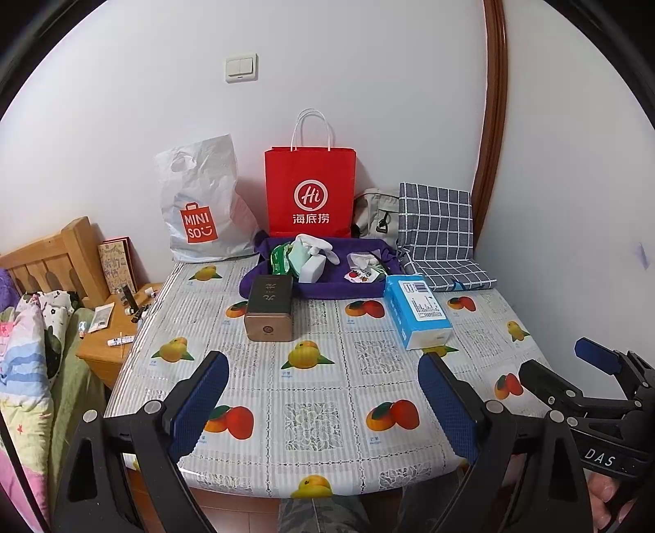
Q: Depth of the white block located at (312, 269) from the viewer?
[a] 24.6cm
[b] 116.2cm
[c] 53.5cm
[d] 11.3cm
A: c
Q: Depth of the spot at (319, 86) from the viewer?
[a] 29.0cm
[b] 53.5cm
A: b
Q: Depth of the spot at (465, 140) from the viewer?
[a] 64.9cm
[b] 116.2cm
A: a
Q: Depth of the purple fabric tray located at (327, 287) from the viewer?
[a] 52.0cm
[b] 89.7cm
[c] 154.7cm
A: a
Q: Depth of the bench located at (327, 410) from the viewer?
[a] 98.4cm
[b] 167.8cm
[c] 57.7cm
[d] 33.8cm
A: d
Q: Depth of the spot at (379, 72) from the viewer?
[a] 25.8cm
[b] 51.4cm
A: b
